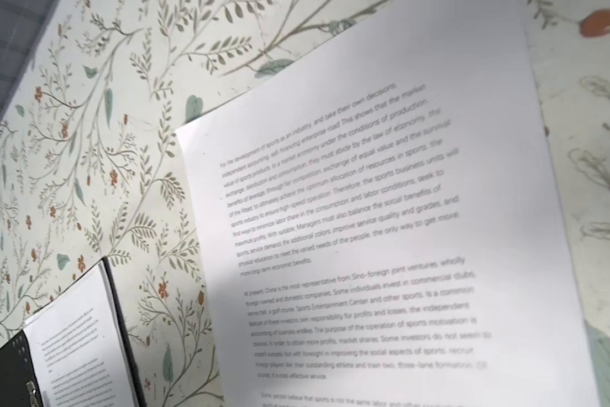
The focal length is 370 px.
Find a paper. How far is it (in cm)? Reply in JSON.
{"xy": [399, 328], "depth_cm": 18.8}
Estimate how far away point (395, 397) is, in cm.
19.1
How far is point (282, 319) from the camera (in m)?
0.23
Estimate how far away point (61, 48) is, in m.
0.38
